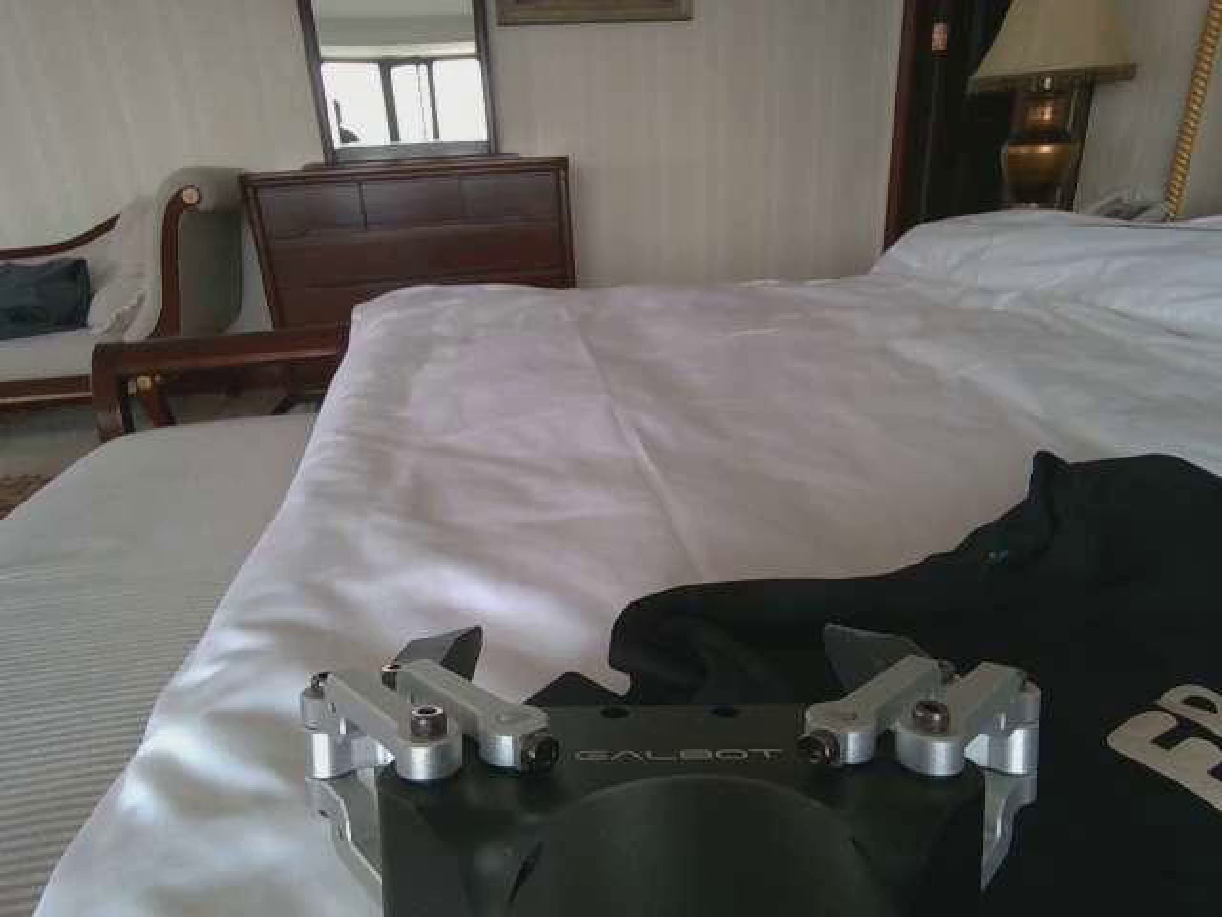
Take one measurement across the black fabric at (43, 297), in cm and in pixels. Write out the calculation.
Real span ≈ 24.8 cm
Edges: (40, 264), (47, 333)
Span in pixels = √((47 - 40)² + (333 - 264)²) = 69 px
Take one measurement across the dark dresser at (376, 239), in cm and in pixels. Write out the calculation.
Real span ≈ 113.5 cm
Edges: (258, 251), (570, 222)
Span in pixels = √((570 - 258)² + (251 - 222)²) = 313 px
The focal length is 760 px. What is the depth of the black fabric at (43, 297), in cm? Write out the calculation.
Distance = focal length × real span / span in pixels = 760 × 24.8 / 69 = 273.2 cm
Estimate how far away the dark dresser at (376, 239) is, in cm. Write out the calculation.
Distance = focal length × real span / span in pixels = 760 × 113.5 / 313 = 275.6 cm
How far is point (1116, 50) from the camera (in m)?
2.037
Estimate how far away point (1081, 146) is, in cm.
236.8
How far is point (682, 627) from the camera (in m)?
0.350
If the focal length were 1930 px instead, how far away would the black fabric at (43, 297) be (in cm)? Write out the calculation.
Distance = focal length × real span / span in pixels = 1930 × 24.8 / 69 = 693.7 cm
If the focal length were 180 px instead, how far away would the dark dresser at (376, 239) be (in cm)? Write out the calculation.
Distance = focal length × real span / span in pixels = 180 × 113.5 / 313 = 65.3 cm
